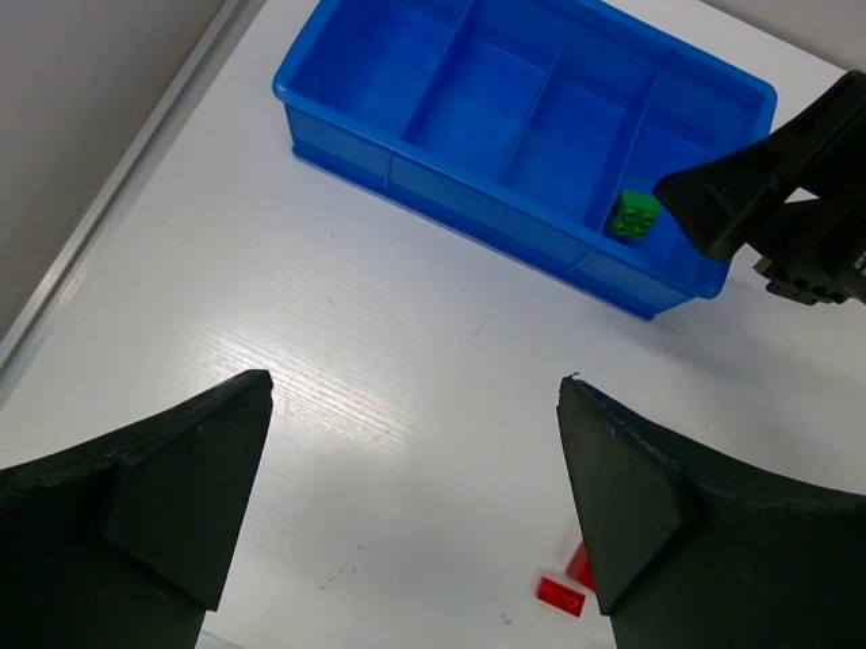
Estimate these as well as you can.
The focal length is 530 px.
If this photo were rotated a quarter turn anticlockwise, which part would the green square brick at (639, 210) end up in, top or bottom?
Top

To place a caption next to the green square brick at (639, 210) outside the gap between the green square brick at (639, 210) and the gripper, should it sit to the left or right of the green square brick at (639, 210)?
Right

